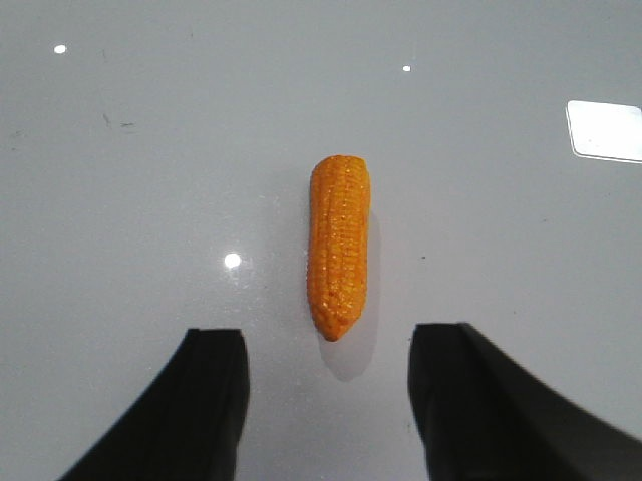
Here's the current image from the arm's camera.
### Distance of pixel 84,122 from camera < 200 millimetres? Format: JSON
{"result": false}

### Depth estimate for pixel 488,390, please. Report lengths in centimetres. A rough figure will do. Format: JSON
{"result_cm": 9}

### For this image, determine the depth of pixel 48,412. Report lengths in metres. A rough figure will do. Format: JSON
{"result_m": 0.29}

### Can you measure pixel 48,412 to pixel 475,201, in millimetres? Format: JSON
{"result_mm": 322}

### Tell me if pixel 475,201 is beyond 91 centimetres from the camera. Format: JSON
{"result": false}

